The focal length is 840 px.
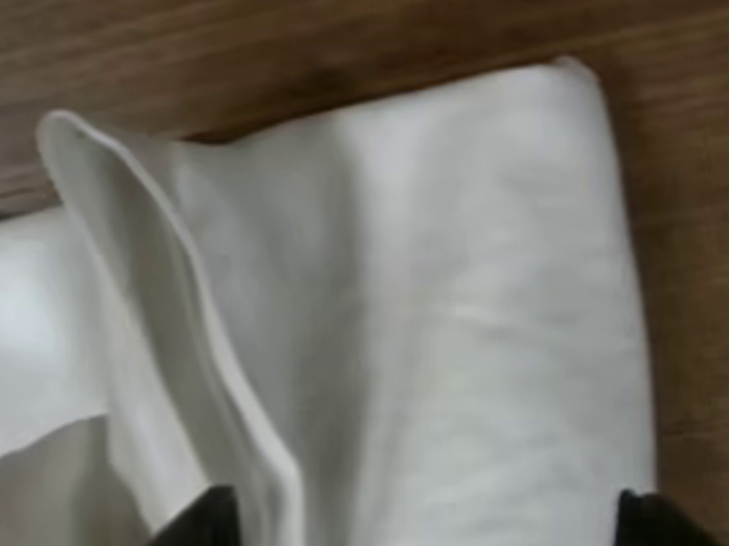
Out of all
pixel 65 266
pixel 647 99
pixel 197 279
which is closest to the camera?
pixel 197 279

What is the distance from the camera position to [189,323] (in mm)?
147

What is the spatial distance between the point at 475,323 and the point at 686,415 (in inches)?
2.49

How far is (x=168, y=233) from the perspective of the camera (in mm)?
147

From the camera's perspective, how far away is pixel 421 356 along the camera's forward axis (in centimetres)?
15.2

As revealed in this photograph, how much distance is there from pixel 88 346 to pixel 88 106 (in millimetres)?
53

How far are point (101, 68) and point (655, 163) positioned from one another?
120 millimetres

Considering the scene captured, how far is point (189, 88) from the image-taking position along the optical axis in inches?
7.12

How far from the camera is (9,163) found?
189 mm

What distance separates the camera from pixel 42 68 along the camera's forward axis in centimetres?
18.4

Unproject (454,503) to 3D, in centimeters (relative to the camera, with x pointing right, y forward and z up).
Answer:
(1.6, 15.0, -4.1)

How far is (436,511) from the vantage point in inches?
5.91

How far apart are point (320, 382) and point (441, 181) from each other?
42 mm

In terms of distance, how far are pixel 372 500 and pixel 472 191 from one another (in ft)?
0.19

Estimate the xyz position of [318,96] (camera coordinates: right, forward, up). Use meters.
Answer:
(-0.009, 0.178, 0.038)

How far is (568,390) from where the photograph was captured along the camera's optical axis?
0.15 meters

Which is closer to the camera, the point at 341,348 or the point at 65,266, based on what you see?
the point at 341,348

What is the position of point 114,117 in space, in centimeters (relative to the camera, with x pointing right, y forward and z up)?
(-5.3, 18.4, 3.4)

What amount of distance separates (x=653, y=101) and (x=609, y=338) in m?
0.05

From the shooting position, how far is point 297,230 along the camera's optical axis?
0.506 feet

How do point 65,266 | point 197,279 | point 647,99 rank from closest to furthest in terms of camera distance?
point 197,279 < point 647,99 < point 65,266

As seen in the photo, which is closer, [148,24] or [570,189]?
[570,189]
